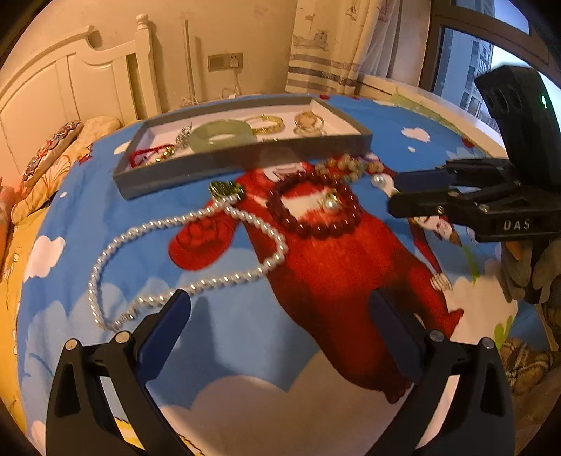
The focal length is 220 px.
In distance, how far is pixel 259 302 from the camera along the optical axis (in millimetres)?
124

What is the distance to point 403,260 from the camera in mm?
145

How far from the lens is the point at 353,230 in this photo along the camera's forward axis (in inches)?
6.37

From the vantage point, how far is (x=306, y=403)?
0.085 meters

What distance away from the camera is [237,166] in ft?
0.667

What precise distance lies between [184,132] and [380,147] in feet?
0.888

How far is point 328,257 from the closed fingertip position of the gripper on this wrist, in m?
0.040

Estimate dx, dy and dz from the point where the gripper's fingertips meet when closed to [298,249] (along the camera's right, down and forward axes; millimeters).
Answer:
(13, -22, 19)

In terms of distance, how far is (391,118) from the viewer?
37.9 centimetres

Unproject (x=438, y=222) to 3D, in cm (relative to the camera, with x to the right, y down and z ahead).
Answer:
(15.9, -0.9, 17.5)

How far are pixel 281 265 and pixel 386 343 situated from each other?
3.25 inches

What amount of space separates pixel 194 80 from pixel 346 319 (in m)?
1.150

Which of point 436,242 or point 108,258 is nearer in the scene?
point 108,258

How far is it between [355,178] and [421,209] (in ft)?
0.308

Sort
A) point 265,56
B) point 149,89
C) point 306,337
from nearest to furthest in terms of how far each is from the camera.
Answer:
point 306,337, point 149,89, point 265,56

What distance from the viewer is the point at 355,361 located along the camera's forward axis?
99mm

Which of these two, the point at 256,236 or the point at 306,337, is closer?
the point at 306,337

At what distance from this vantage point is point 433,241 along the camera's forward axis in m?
0.158

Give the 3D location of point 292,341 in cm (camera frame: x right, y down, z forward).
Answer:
(0.7, 6.1, 10.9)

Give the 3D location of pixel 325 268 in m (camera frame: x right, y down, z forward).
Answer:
(0.031, 0.025, 0.140)

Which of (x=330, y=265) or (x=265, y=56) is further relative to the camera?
(x=265, y=56)

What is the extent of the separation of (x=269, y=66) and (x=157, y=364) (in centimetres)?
123.1

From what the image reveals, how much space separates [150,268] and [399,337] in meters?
0.156

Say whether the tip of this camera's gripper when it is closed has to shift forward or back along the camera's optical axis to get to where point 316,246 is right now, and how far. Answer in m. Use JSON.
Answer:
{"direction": "forward", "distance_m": 0.021}

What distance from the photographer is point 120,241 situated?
0.470 ft

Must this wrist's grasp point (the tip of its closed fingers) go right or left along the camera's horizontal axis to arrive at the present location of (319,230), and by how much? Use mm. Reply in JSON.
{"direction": "right", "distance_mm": 29}

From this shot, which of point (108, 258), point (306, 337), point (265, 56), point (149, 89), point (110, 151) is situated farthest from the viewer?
point (265, 56)
